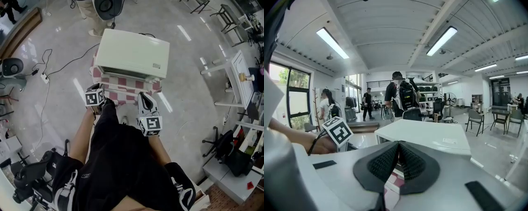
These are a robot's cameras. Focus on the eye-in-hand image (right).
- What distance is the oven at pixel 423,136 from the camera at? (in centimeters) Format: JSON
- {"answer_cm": 27.0}
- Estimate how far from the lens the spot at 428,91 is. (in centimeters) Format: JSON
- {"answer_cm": 279.8}
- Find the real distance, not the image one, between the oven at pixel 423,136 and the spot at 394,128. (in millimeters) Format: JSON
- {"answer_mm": 170}
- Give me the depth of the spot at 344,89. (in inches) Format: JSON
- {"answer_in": 143.1}
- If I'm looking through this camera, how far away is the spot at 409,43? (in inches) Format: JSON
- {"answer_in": 66.2}
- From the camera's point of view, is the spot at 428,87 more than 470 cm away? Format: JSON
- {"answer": false}
